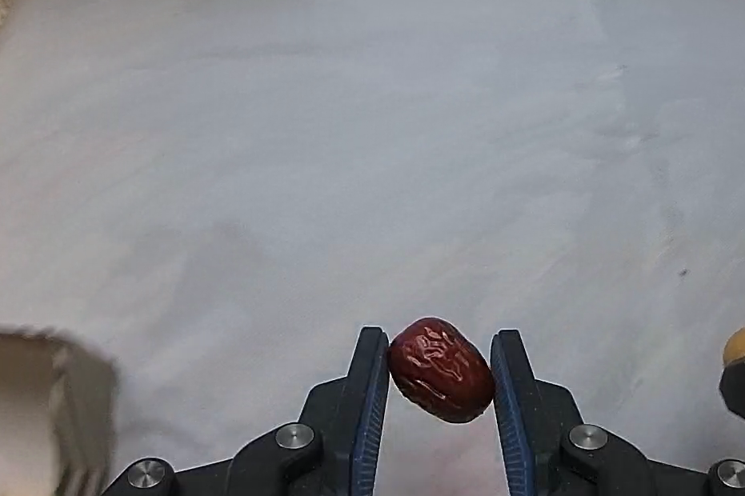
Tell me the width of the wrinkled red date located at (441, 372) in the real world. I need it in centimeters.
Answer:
approximately 2.7 centimeters
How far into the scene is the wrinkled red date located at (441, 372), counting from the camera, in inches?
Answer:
approximately 4.3 inches
